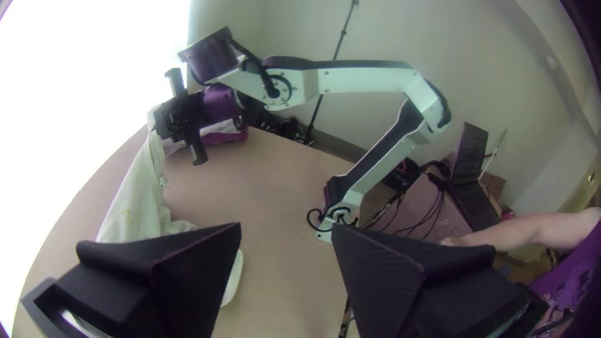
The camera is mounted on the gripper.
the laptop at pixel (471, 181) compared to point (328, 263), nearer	point (328, 263)
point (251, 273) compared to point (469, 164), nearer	point (251, 273)
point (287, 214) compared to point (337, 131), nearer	point (287, 214)
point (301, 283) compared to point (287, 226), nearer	point (301, 283)
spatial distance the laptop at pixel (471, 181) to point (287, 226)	777 millimeters
